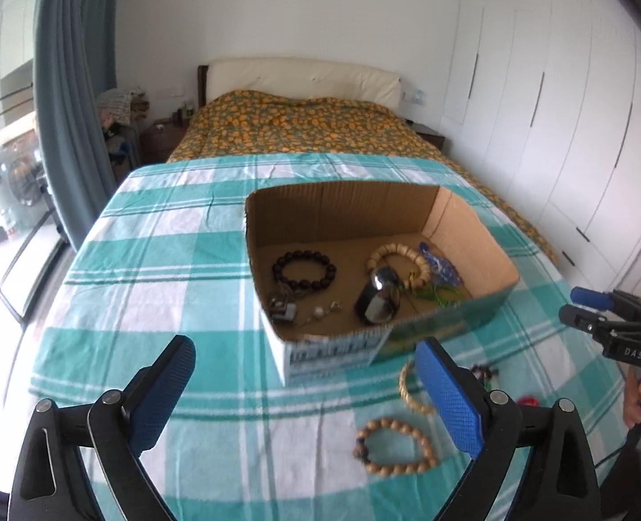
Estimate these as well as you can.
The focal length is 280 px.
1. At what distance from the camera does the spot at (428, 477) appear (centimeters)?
17.7 centimeters
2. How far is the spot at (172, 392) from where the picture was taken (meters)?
0.083 meters
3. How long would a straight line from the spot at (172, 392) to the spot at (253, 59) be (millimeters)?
2379 millimeters
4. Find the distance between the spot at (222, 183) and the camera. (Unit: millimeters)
517 millimeters
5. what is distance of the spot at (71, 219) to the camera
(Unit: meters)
1.153 meters
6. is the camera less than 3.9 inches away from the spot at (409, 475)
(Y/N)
N
